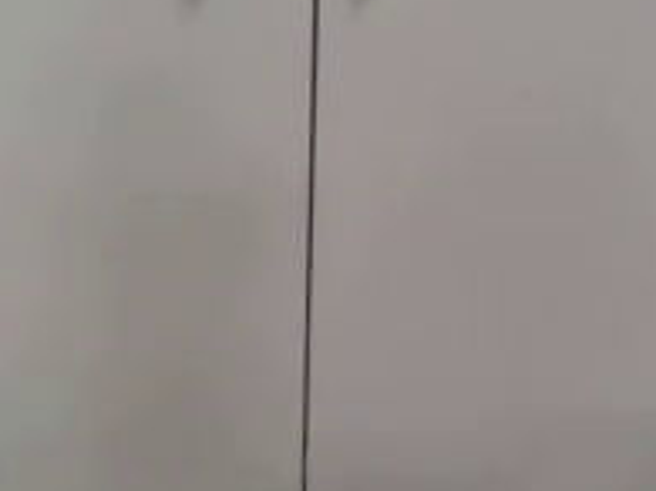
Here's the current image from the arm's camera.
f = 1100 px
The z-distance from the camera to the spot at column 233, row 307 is 68.2 cm.
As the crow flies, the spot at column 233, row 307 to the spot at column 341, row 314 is 6.9 cm.
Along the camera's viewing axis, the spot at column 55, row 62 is 56.7 cm out.
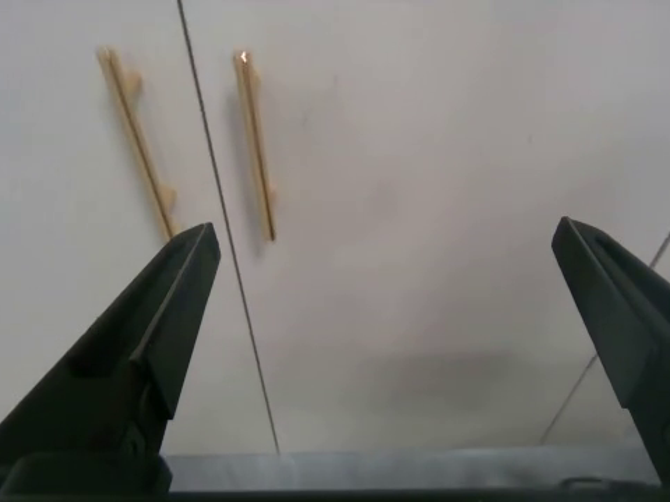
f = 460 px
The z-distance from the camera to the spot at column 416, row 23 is 26.8 cm.
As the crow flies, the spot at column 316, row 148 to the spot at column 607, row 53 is 20.2 cm.
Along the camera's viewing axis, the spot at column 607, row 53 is 28.3 cm out.
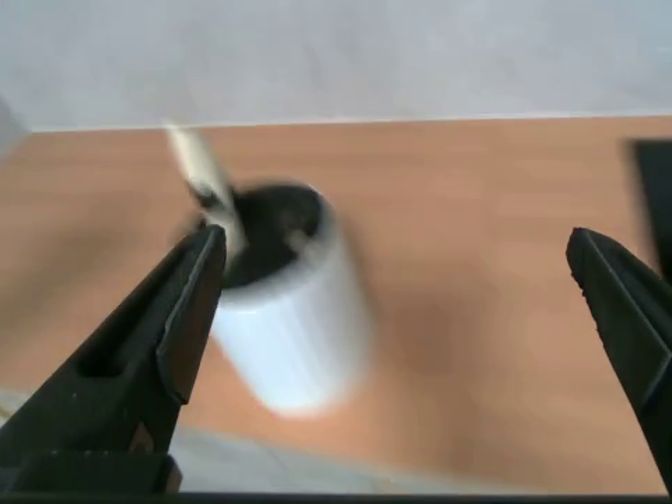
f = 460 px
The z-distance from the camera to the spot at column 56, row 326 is 66.2 cm.
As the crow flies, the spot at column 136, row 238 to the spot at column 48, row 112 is 53.8 cm.
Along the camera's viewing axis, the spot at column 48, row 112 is 108.0 cm out.
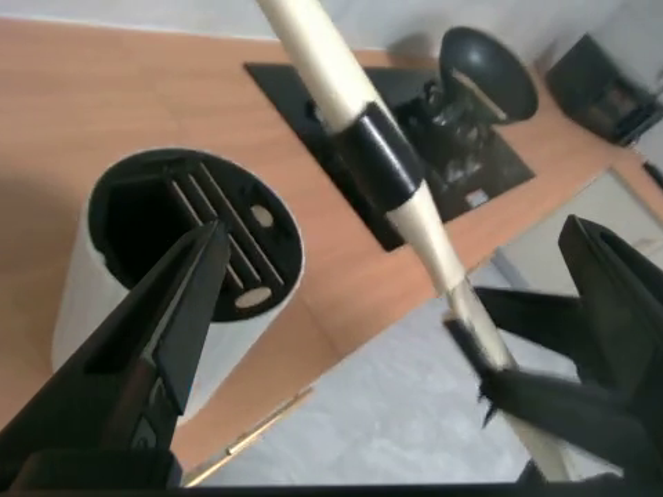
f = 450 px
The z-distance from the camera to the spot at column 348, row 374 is 147.0 cm.
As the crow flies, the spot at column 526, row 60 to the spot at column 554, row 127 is 30.8 cm.
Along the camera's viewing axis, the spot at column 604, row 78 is 148.9 cm out.
